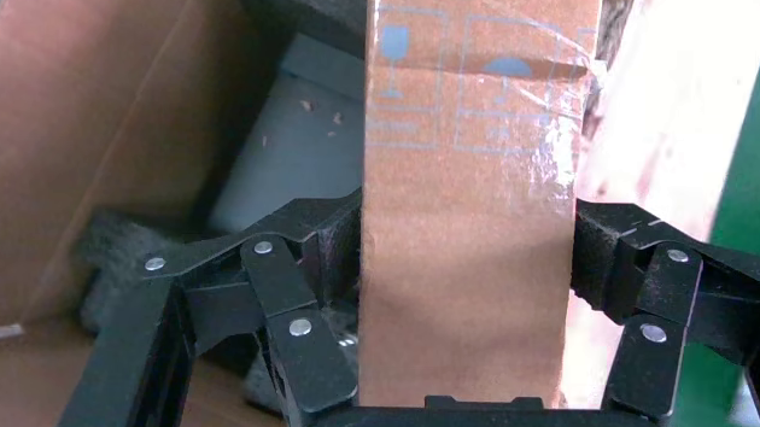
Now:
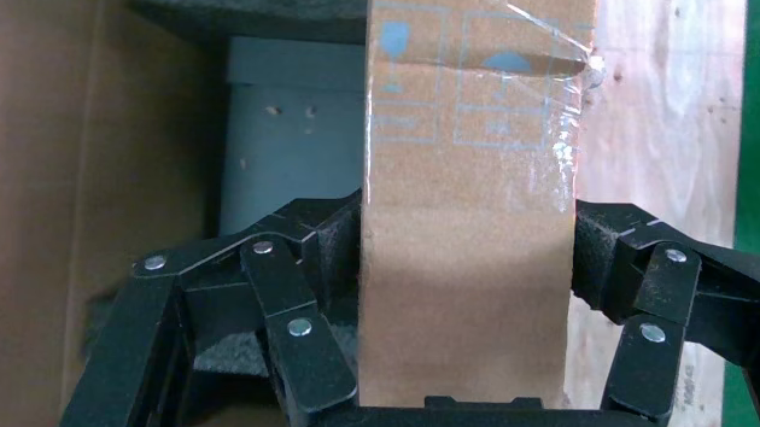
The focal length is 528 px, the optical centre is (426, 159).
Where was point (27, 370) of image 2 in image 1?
[29, 241]
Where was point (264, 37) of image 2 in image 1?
[323, 42]
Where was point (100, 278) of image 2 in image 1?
[113, 190]
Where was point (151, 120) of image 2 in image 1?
[204, 74]
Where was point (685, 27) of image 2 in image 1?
[672, 154]
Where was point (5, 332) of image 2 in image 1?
[31, 199]
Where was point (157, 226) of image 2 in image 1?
[171, 166]
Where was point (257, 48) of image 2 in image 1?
[314, 49]
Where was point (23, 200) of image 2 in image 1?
[91, 96]
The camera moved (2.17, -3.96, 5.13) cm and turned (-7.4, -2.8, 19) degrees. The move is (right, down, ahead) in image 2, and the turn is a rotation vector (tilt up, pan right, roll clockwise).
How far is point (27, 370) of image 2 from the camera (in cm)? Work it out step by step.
Same point in image 1: (29, 241)
Lens distortion: small
Without the rotation = (29, 241) rotated by (7.4, 2.8, -19) degrees = (111, 285)
Parallax in y = 285 - 370 = -85 px
Pixels from centre = 285 - 159 = 126 px
Depth = (focal length * move down - pixels from centre * move ahead) / parallax = (528 * (-3.96) - 126 * 5.13) / (-85) = (-2090.88 - 646.38) / (-85) = -2737.26 / (-85) = 32.2 cm
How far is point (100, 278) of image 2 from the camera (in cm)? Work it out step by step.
Same point in image 1: (113, 190)
Lens distortion: small
Without the rotation = (113, 190) rotated by (7.4, 2.8, -19) degrees = (165, 216)
Parallax in x = 165 - 100 = 65 px
Pixels from centre = 165 - 426 = -261 px
Depth = (focal length * move right - pixels from centre * move ahead) / parallax = (528 * 2.17 - (-261) * 5.13) / 65 = (1145.76 - (-1338.93)) / 65 = 2484.69 / 65 = 38.2 cm
